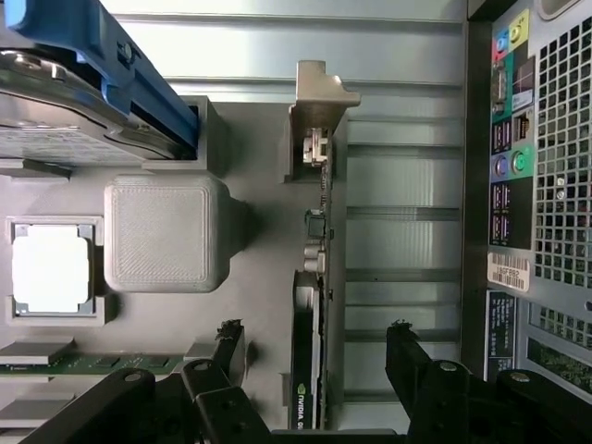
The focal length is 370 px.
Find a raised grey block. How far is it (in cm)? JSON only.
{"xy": [167, 232], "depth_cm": 8.5}
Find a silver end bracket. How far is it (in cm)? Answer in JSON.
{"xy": [319, 115], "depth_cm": 12.2}
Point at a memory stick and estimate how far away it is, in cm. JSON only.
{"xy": [84, 365], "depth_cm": 20.7}
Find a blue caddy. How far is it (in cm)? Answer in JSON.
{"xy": [112, 65], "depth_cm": 9.1}
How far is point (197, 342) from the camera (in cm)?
22.7
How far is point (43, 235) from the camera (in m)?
0.21
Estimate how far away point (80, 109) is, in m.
0.10
